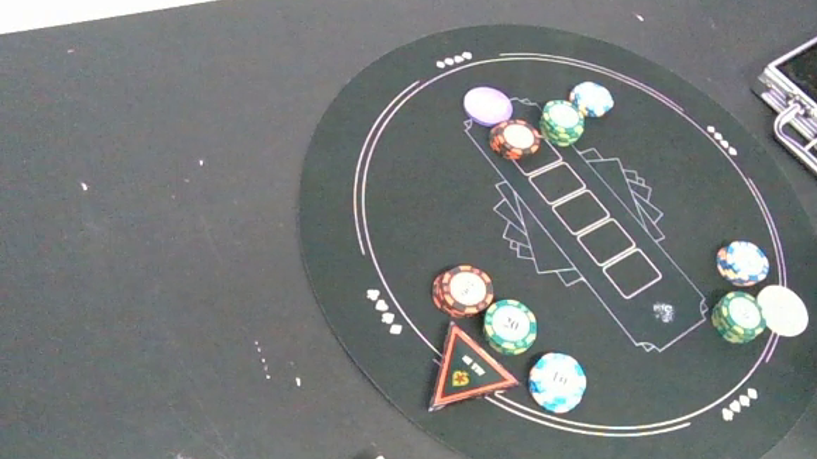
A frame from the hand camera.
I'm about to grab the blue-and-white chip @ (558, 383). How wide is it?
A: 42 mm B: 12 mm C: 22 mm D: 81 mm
A
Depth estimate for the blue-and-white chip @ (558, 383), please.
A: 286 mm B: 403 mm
B
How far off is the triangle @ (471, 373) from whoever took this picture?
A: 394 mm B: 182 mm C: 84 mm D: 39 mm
A
